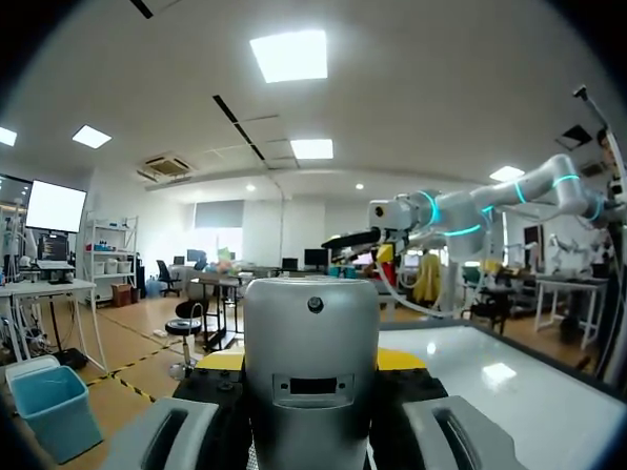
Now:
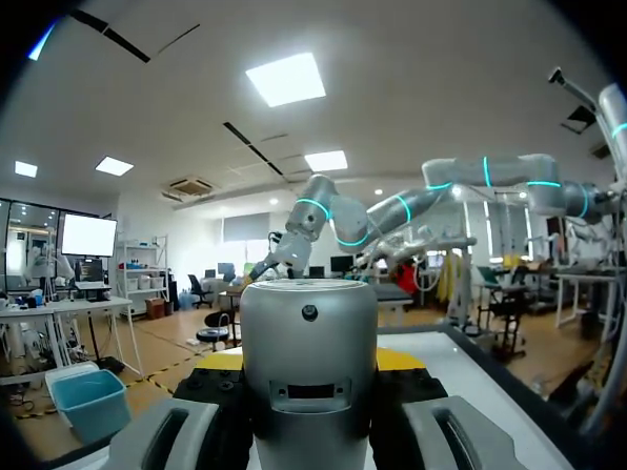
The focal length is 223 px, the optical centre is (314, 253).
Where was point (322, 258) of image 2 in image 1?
[296, 249]
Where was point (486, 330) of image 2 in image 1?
hidden
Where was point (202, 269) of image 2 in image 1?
[171, 255]
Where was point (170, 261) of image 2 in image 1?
[139, 245]
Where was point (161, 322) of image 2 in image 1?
[127, 310]
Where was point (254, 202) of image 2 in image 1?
[230, 187]
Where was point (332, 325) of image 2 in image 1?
moved
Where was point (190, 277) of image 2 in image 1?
[159, 262]
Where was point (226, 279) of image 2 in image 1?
[197, 266]
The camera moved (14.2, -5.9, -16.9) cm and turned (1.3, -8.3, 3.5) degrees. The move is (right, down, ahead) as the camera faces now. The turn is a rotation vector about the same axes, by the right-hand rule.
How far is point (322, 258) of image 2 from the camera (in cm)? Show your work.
Same point in image 1: (296, 249)
Lens distortion: small
Corrected for the turn = (296, 249) rotated by (-1.3, 8.3, -3.5) degrees = (328, 254)
Shift in x = 328 − 322 = 6 px, too small to triangulate
Depth by eye ≈ 525.1 cm
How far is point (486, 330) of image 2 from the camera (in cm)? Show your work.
Same point in image 1: hidden, so can't triangulate
Depth by eye ≈ 164.3 cm
